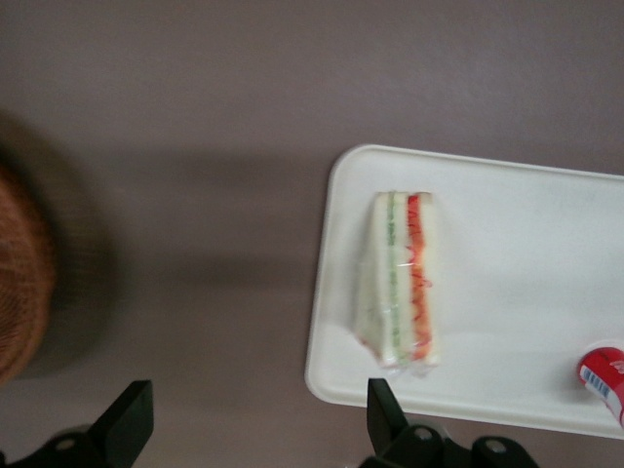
the point at (431,255) observed depth (centimeters) = 35
the tray at (526,234) observed depth (centimeters) = 34
the sandwich at (402,283) observed depth (centimeters) = 33
the point at (210,207) observed depth (centimeters) = 35
